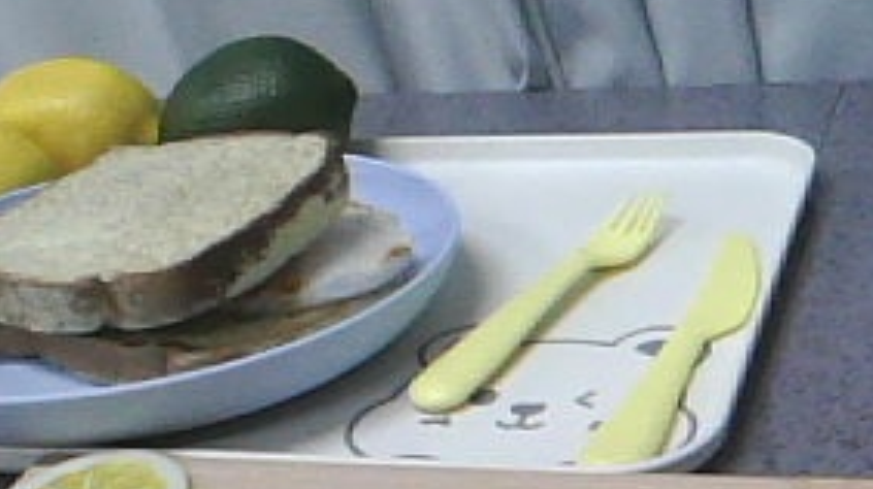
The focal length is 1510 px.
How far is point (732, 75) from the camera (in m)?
0.75
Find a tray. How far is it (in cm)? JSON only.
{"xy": [530, 193], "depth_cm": 64.8}
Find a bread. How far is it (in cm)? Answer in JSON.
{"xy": [153, 233], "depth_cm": 49.7}
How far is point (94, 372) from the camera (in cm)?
50.6
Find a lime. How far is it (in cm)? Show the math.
Position in the image: (261, 78)
Edge pixels: (174, 88), (354, 88)
Apparent size = 354 - 174 = 180 px
Actual size ≈ 7.5 cm
Distance from the camera = focal length * actual size / apparent size = 1510 * 7.5 / 180 = 62.9 cm
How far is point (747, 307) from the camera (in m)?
0.53
